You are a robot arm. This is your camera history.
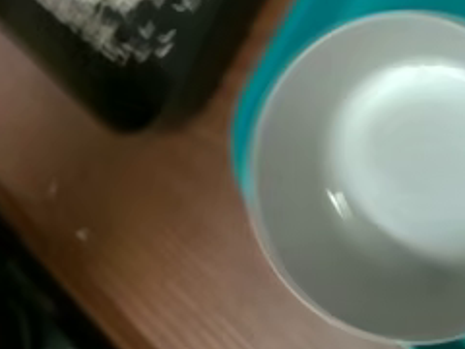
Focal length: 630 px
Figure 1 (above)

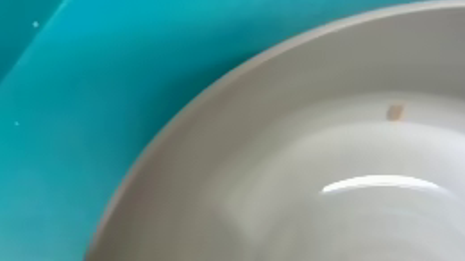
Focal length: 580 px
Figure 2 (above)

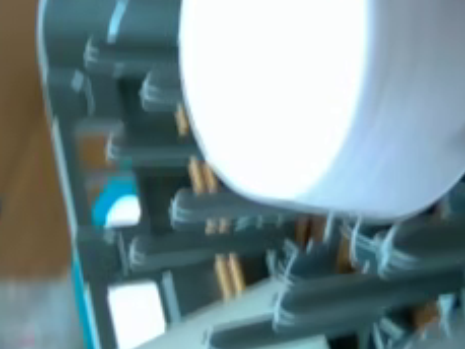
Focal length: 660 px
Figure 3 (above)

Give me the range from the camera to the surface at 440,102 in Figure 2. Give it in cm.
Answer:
11.8cm
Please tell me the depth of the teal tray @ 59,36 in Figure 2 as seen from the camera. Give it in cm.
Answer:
14.0cm
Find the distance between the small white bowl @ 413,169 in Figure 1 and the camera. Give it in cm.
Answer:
26.3cm
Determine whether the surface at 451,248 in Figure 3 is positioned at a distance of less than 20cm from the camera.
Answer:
yes
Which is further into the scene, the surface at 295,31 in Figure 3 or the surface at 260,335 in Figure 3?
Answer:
the surface at 260,335 in Figure 3
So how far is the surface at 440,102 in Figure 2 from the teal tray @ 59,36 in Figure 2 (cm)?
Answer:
8.5cm
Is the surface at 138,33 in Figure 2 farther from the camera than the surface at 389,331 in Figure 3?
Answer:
no
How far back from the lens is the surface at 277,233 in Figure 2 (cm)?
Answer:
12.3cm
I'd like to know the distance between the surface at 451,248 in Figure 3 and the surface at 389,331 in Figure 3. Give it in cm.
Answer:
10.7cm
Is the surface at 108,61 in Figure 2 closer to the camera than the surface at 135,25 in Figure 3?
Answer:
yes
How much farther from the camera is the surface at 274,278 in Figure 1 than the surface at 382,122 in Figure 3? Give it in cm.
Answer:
14.7cm
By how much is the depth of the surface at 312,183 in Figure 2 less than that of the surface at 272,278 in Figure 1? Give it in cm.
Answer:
18.6cm
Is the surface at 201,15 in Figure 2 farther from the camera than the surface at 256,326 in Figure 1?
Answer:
no
